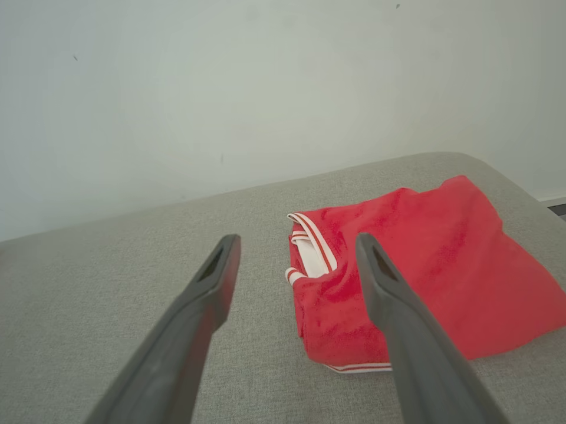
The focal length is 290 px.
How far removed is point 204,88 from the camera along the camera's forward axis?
53.0cm

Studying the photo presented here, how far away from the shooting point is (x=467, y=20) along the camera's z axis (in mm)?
453

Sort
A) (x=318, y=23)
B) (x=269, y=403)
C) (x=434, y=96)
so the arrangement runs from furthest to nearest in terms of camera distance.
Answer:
(x=434, y=96)
(x=318, y=23)
(x=269, y=403)

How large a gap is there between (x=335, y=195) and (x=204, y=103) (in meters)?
0.325

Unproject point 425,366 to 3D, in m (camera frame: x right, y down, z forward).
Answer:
(0.031, 0.034, 0.060)

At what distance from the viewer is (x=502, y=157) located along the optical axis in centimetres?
59.8

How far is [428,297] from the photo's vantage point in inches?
7.78

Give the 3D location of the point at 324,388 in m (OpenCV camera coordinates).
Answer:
(0.028, 0.121, 0.196)

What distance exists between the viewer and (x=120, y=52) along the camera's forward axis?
0.501 metres

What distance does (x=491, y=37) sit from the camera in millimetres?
466

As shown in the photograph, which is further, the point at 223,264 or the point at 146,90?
the point at 146,90

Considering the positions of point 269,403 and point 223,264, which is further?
point 269,403

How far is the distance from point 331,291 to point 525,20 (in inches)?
23.61

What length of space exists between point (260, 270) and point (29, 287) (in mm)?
297

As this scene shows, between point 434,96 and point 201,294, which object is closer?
point 201,294

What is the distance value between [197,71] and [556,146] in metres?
0.767

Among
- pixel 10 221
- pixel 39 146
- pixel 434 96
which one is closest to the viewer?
pixel 434 96

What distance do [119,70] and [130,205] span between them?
0.291 metres

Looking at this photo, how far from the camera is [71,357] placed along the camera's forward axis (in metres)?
0.262

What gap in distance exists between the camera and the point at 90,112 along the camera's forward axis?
560mm

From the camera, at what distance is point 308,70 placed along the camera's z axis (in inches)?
19.98

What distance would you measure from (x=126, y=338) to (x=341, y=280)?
198mm

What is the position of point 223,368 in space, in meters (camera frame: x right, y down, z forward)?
(-0.045, 0.119, 0.222)
